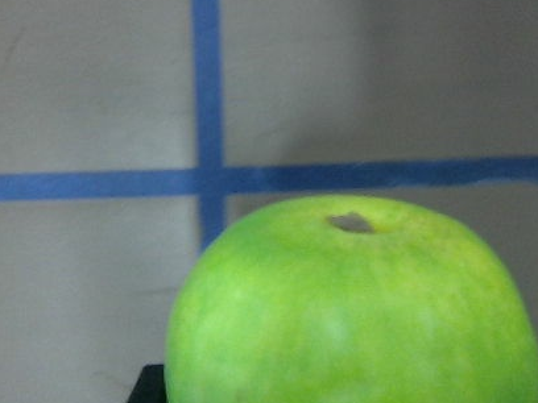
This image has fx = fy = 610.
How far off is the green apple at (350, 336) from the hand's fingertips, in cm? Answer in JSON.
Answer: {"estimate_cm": 4.1}
